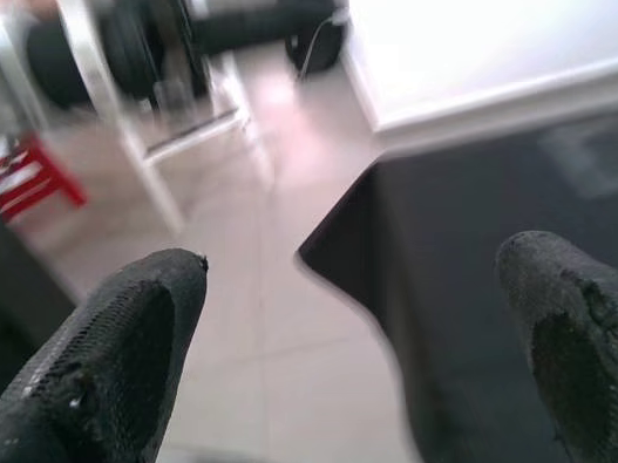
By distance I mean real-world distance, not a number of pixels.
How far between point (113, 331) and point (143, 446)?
0.02 metres

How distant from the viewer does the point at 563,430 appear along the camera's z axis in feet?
0.26

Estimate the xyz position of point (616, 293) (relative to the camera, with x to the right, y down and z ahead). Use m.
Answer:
(0.045, 0.009, 0.070)

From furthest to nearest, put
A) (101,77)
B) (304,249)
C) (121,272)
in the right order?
1. (304,249)
2. (101,77)
3. (121,272)

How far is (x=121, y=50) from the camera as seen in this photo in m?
0.19

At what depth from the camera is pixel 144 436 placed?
0.07m

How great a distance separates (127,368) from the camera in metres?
0.07

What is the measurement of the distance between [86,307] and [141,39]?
14.5 cm

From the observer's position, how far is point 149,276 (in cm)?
8.1

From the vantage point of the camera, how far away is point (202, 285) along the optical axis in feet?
0.33

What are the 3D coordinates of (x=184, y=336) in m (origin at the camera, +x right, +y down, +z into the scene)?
(-0.023, 0.019, 0.089)

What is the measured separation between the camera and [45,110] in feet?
0.67

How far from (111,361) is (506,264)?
0.08 metres

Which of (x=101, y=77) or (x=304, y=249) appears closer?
(x=101, y=77)

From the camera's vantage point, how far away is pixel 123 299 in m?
0.07

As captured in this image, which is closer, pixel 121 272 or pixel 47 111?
pixel 121 272

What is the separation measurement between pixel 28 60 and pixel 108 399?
0.605 ft

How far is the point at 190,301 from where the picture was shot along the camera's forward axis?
9.0 centimetres

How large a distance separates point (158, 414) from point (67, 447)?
0.02 metres

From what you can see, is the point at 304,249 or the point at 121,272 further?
the point at 304,249

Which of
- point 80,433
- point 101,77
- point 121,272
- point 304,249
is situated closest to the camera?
point 80,433

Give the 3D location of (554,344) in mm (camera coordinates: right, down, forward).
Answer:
(40, 19, 79)

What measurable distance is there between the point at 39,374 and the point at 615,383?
76mm
